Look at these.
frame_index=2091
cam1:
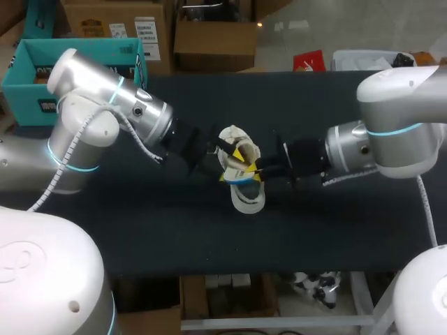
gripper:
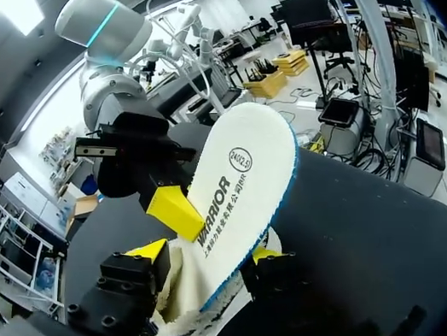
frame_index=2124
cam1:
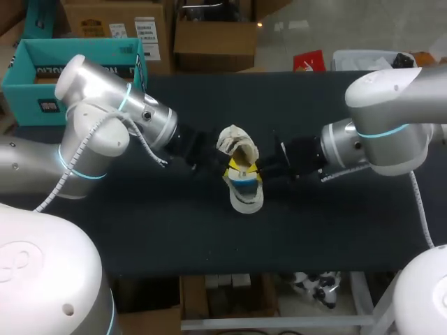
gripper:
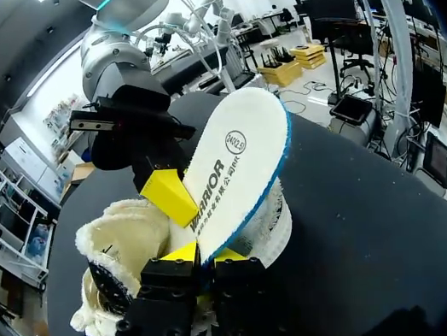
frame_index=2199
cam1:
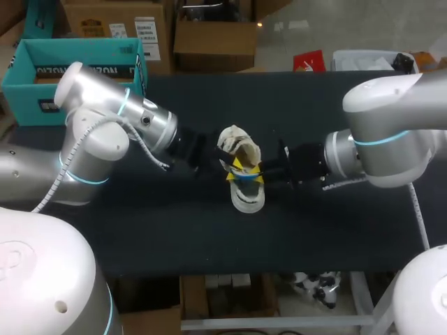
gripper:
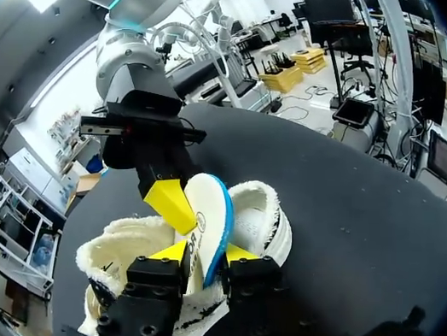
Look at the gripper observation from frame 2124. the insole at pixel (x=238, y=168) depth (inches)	3.4
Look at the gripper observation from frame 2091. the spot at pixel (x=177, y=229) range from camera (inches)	4.4
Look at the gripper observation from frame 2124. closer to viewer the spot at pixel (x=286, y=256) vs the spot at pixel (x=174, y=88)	spot at pixel (x=286, y=256)
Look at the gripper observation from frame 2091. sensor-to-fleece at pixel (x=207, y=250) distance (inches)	4.0
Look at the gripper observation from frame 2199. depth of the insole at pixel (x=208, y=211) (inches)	4.2
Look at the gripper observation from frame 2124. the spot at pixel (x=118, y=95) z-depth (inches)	4.9
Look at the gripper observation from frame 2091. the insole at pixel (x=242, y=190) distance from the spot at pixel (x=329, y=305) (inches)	5.7
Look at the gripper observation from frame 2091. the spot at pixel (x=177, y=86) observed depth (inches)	51.5
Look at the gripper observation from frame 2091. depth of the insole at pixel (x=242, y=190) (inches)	3.5
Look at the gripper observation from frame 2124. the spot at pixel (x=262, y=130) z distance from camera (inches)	3.2
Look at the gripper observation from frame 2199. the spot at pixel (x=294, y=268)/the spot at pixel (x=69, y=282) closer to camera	spot at pixel (x=294, y=268)
